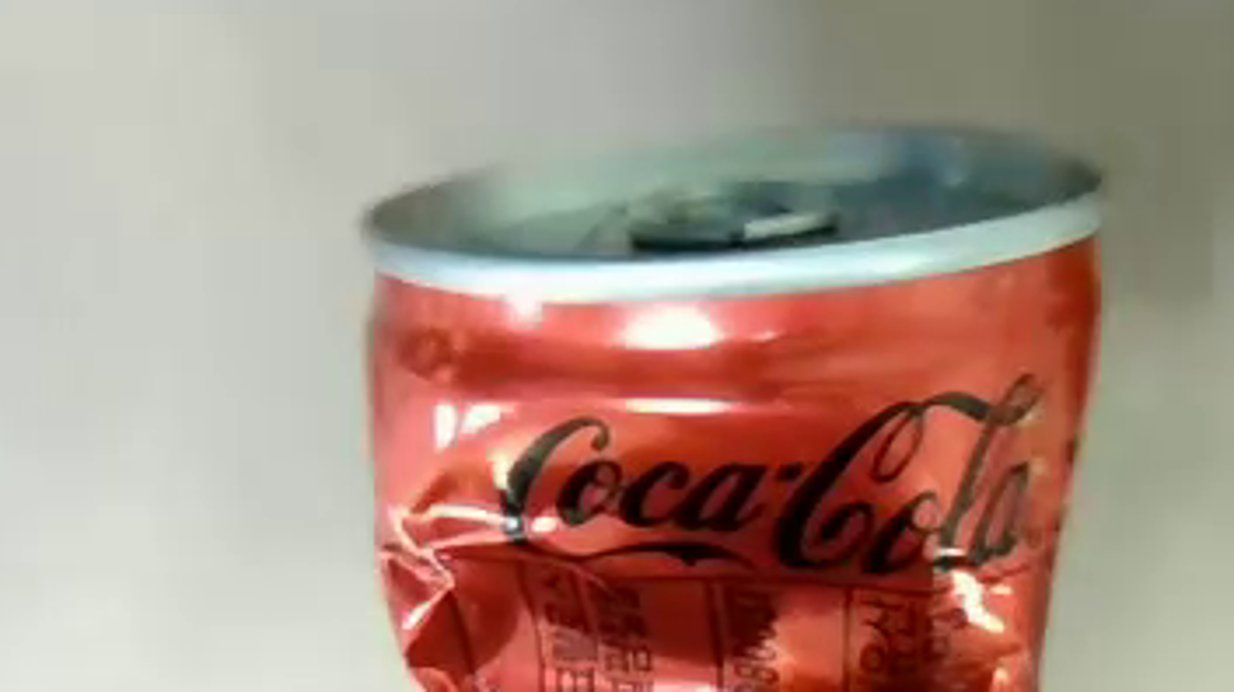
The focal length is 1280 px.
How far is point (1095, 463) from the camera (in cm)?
17.8
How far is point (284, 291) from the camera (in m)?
0.194
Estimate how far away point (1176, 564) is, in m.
0.183
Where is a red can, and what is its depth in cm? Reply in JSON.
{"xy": [728, 407], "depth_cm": 8.5}
